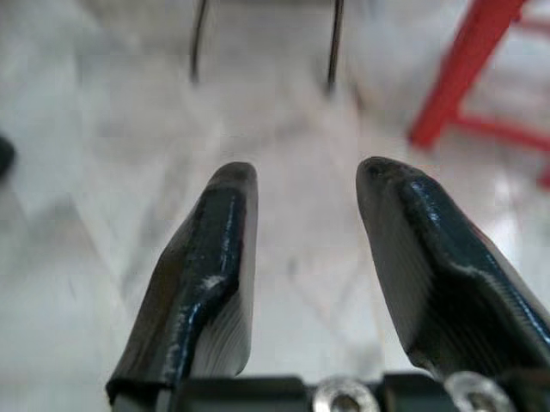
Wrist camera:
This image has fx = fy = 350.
Q: How much further from the camera does the spot at (x=203, y=111) appear to be than the spot at (x=438, y=219)? No need to be exact.
A: 95 centimetres
Q: Distance of the spot at (x=392, y=181) relative to the spot at (x=172, y=145)? No need to be exact.
A: 96 centimetres
Q: Q: distance between the spot at (x=438, y=219) and the spot at (x=203, y=111)? No need to be exact.
A: 101 centimetres
Q: I want to know how far the spot at (x=176, y=164) is from the spot at (x=419, y=251). No need to be exact.
A: 93 centimetres
